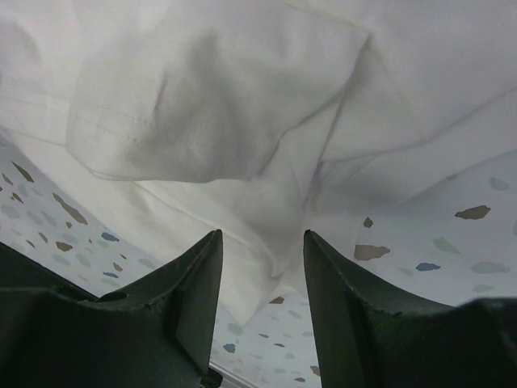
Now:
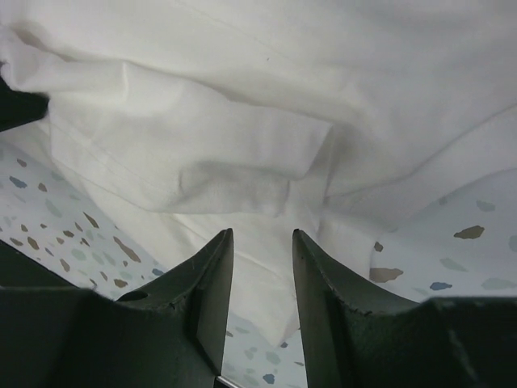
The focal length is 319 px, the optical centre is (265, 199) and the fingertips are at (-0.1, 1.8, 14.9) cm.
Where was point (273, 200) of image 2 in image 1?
[259, 157]
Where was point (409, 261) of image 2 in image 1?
[399, 239]
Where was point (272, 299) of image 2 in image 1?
[243, 274]
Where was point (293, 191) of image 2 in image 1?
[282, 150]
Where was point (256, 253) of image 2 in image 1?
[228, 223]
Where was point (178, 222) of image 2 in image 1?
[135, 184]
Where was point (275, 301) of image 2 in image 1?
[246, 277]
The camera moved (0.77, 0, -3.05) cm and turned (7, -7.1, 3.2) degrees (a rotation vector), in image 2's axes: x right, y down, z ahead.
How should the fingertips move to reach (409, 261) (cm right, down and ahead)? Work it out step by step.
Match in image 1: (399, 239)
Lens distortion: small
Corrected for the turn = (399, 239) rotated by (-7, 7.1, -3.2) degrees = (456, 274)
Disparity in x = 456 - 409 = 47 px
Pixels from centre = 456 - 265 = 191 px
Depth = (focal length * move right - pixels from centre * move ahead) / disparity = (319 * 0.77 - 191 * (-3.05)) / 47 = (245.63 - (-582.55)) / 47 = 828.18 / 47 = 17.6 cm
Right of the camera ≈ 8.1 cm
Down from the camera ≈ 3.5 cm
From the fingertips = (right, down, depth) - fingertips = (8.1, 3.5, 17.6) - (-0.1, 1.8, 14.9) = (8.2, 1.7, 2.7) cm
Would the fingertips close on that exact spot? no
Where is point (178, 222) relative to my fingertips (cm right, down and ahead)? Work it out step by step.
Match in image 1: (135, 184)
Lens distortion: small
Corrected for the turn = (135, 184) rotated by (-7, 7.1, -3.2) degrees = (179, 229)
Disparity in y = 229 - 222 = 7 px, too small to triangulate
Estimated depth ≈ 21.0 cm
Right of the camera = (x - centre x) * depth / focal length = (178 - 265) * 21.0 / 319 = -5.7 cm
Down from the camera = (y - centre y) * depth / focal length = (222 - 199) * 21.0 / 319 = 1.5 cm
From the fingertips = (right, down, depth) - fingertips = (-5.7, 1.5, 21.0) - (-0.1, 1.8, 14.9) = (-5.6, -0.3, 6.1) cm
Would the fingertips close on that exact spot? no
